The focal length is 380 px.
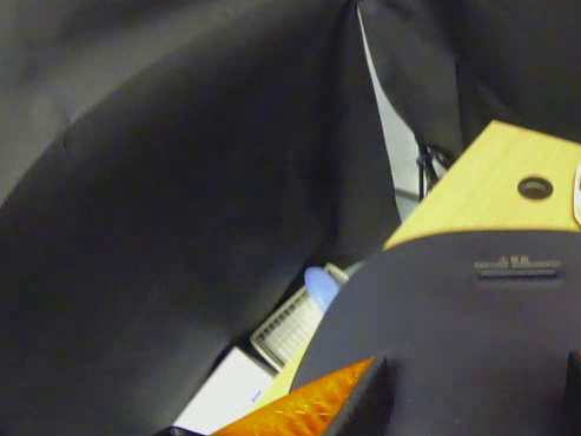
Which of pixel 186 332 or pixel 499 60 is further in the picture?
pixel 186 332

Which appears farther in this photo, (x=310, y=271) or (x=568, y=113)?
(x=310, y=271)

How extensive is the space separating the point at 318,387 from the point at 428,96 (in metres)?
0.96

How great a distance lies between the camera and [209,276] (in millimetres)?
873

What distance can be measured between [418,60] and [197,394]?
1138 millimetres

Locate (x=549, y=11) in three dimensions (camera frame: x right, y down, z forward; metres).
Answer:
(0.336, -0.362, 0.381)

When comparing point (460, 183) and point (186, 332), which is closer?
point (460, 183)

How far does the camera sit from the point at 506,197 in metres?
0.48

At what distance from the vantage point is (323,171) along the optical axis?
997 mm

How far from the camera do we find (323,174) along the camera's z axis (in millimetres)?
1004

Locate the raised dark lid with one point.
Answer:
(519,349)

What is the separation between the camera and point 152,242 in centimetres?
73.2

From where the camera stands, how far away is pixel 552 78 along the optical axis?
0.46 metres

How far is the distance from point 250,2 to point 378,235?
99.0 centimetres

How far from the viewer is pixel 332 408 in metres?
0.12

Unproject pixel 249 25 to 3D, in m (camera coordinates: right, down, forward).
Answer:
(-0.121, -0.400, 0.646)

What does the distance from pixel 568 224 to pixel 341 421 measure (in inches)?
18.55

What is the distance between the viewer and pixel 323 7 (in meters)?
0.71
